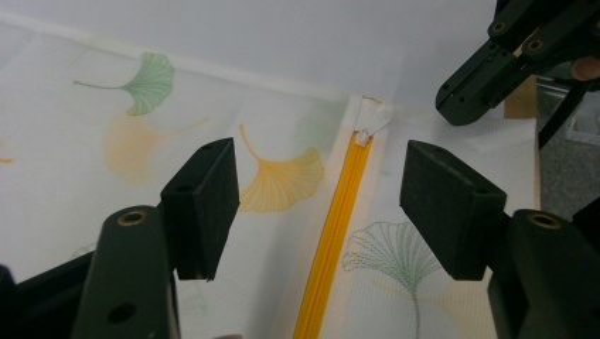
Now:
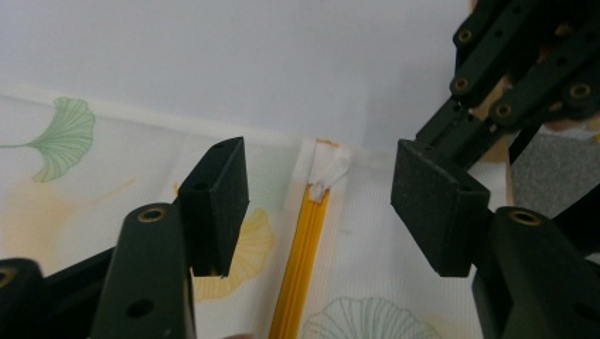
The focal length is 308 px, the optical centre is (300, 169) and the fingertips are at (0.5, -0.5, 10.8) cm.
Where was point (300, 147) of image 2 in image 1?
[348, 101]
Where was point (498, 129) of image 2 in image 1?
[528, 64]
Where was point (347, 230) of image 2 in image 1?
[386, 172]
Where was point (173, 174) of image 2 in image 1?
[238, 117]
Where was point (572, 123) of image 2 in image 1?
[596, 63]
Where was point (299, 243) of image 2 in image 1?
[345, 178]
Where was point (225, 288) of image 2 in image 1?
[283, 204]
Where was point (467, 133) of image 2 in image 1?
[499, 67]
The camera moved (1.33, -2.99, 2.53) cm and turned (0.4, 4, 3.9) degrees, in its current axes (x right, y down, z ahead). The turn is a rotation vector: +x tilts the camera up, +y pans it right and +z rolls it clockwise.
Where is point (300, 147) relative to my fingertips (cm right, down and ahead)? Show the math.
Match in image 1: (348, 101)
Lens distortion: small
Without the rotation = (348, 101) rotated by (-0.4, -4, -3.9) degrees = (322, 101)
Disparity in y = 101 - 147 = -46 px
Pixels from centre = 101 - 169 = -68 px
Depth = (focal length × move down - pixels from centre × move ahead) / disparity = (308 × (-2.99) - (-68) × 2.53) / (-46) = (-920.92 - (-172.04)) / (-46) = -748.88 / (-46) = 16.3 cm
Right of the camera = (x - centre x) × depth / focal length = (300 - 300) × 16.3 / 308 = 0.0 cm
Down from the camera = (y - centre y) × depth / focal length = (147 - 169) × 16.3 / 308 = -1.2 cm
Offset = (right, down, depth) - fingertips = (0.0, -1.2, 16.3) - (0.5, -0.5, 10.8) = (-0.5, -0.7, 5.5) cm
Between the fingers? no
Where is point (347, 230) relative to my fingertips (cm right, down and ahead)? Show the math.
Match in image 1: (386, 172)
Lens distortion: small
Without the rotation = (386, 172) rotated by (-0.4, -4, -3.9) degrees = (363, 169)
Disparity in y = 169 - 230 = -61 px
Pixels from centre = 169 - 169 = 0 px
Depth = (focal length × move down - pixels from centre × move ahead) / disparity = (308 × (-2.99) - 0 × 2.53) / (-61) = (-920.92 - 0) / (-61) = -920.92 / (-61) = 15.1 cm
Right of the camera = (x - centre x) × depth / focal length = (347 - 300) × 15.1 / 308 = 2.3 cm
Down from the camera = (y - centre y) × depth / focal length = (230 - 169) × 15.1 / 308 = 3.0 cm
Offset = (right, down, depth) - fingertips = (2.3, 3.0, 15.1) - (0.5, -0.5, 10.8) = (1.8, 3.5, 4.3) cm
Between the fingers? no
